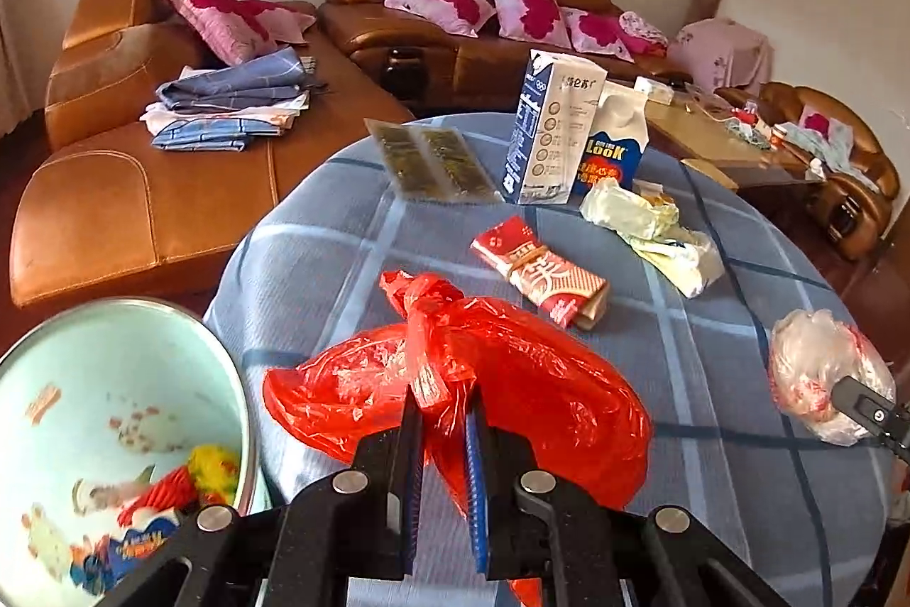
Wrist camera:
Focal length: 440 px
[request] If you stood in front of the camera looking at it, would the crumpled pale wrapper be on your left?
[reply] yes
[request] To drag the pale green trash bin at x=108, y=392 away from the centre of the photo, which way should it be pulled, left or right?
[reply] left
